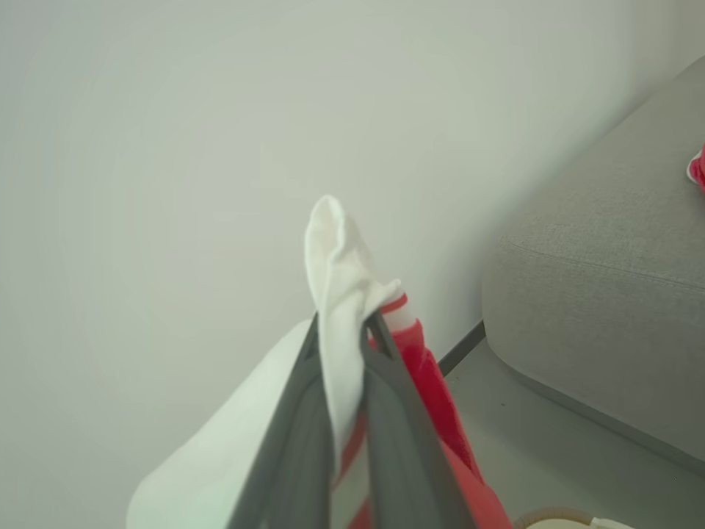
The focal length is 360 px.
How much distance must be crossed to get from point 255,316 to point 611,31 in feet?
3.23

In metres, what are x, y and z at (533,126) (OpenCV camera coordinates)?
(0.350, -0.266, 0.682)

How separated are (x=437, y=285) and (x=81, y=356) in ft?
1.66

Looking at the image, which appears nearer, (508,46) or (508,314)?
(508,314)

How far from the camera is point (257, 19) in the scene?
340 mm

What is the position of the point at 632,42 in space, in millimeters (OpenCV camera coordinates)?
(706, -559, 856)

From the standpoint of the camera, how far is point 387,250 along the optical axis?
539 millimetres

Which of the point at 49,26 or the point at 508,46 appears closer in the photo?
the point at 49,26

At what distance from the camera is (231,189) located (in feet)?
1.24

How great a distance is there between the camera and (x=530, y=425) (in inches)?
23.81

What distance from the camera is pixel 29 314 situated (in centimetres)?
30.3

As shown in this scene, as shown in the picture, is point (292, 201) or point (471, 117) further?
point (471, 117)

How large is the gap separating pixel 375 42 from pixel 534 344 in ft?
1.43

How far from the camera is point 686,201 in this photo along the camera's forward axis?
15.54 inches

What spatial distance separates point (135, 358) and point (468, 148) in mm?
547

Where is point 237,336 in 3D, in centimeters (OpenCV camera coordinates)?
(-13.6, 8.7, 42.9)

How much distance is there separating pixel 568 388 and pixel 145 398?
510 mm

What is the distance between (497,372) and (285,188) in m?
0.56

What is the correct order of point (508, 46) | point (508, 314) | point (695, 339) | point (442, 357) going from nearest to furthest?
point (695, 339) < point (508, 314) < point (508, 46) < point (442, 357)

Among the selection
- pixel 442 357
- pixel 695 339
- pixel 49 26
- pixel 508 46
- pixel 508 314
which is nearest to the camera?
pixel 49 26

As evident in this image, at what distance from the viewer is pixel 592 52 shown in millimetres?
745

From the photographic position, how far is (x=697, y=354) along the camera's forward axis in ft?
1.08

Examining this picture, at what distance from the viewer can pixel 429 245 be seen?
0.59 metres
